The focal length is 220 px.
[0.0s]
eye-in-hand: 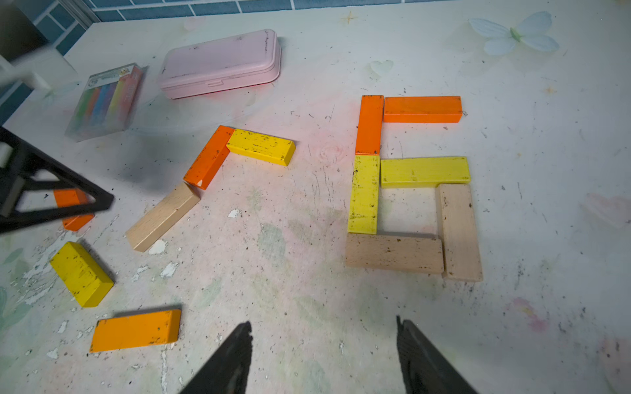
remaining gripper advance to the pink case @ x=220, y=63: 33.8 centimetres
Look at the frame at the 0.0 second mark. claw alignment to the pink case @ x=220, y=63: Left: 15.7 centimetres, up: 11.7 centimetres
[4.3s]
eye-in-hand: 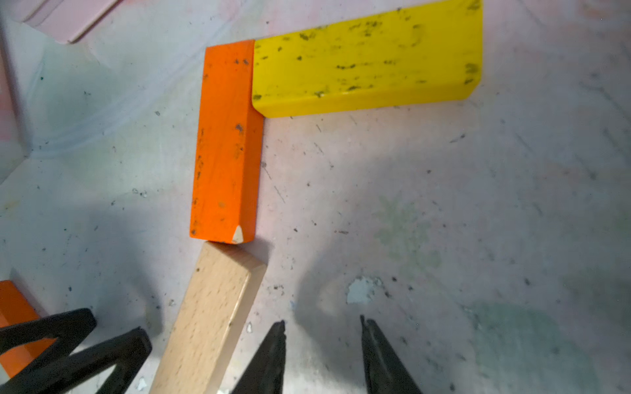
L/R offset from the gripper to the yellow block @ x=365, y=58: Right: 1.7 centimetres
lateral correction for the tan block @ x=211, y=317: Left
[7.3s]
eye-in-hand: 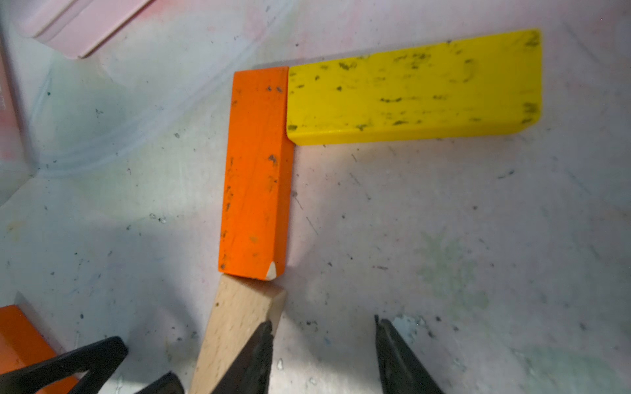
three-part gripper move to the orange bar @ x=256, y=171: Left: 2.8 centimetres, up: 5.6 centimetres, forward: 3.1 centimetres
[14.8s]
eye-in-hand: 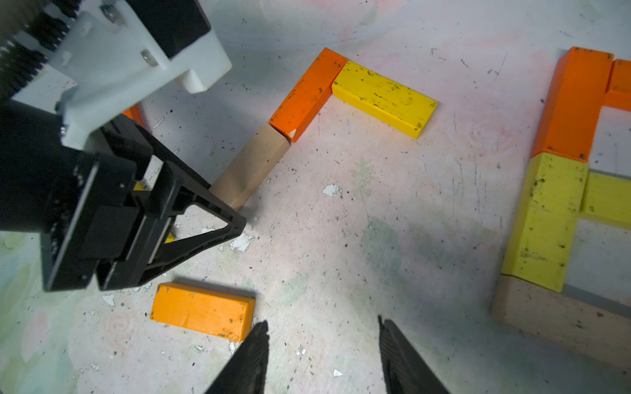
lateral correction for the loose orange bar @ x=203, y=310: Left
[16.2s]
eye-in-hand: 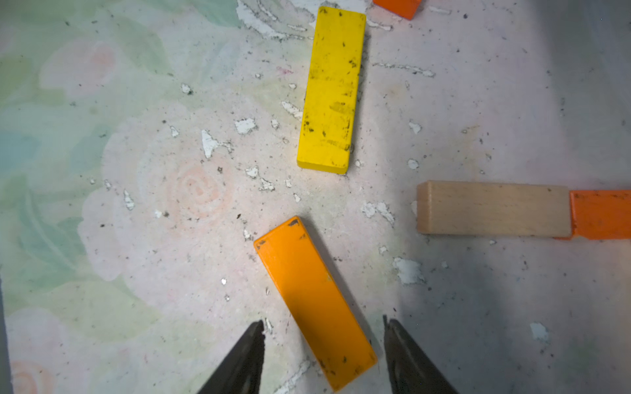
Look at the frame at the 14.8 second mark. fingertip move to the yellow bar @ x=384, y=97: Right: 5.6 centimetres, up: 7.9 centimetres, forward: 15.1 centimetres
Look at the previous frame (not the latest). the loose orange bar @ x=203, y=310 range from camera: 18.5 centimetres
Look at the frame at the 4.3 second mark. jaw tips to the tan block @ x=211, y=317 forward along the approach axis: 0.9 centimetres
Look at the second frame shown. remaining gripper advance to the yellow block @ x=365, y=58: 3.9 centimetres
